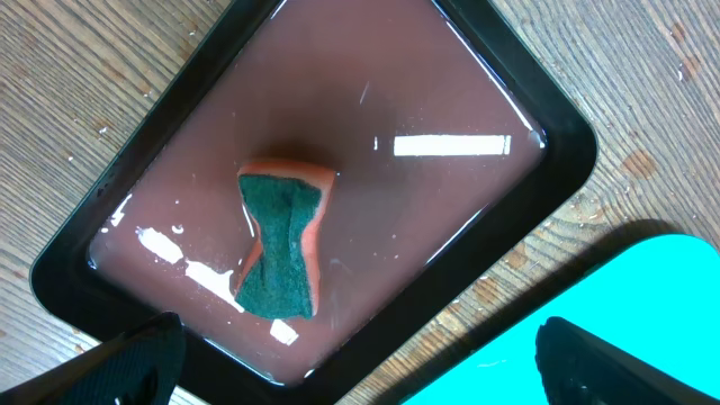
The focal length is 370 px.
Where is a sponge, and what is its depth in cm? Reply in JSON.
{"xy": [286, 186], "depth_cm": 19.3}
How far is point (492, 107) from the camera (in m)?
0.21
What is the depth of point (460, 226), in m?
0.24
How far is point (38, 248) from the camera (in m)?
0.23
